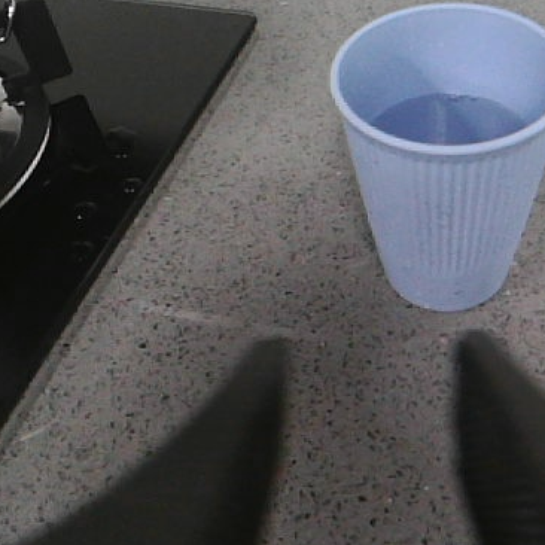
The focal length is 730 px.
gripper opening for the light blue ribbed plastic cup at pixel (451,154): 7 cm
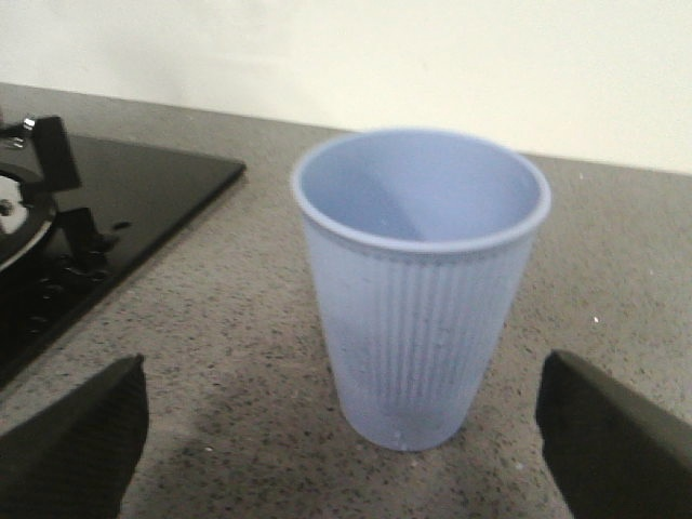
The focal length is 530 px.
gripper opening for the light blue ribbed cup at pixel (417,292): 7 cm
